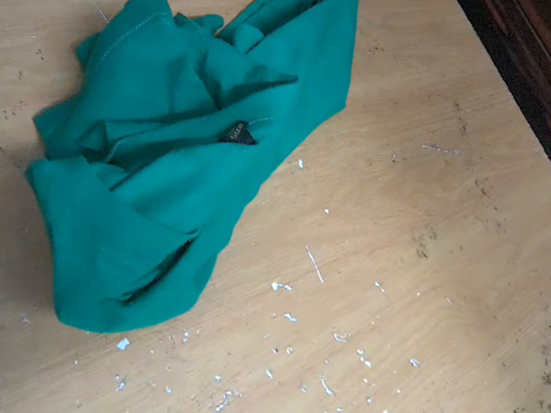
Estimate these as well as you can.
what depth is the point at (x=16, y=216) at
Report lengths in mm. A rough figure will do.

approx. 270 millimeters

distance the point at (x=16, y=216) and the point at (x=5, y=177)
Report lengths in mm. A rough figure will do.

approx. 26 millimeters

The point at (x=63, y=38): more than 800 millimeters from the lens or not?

no

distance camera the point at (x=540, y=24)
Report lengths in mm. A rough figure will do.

approx. 609 millimeters

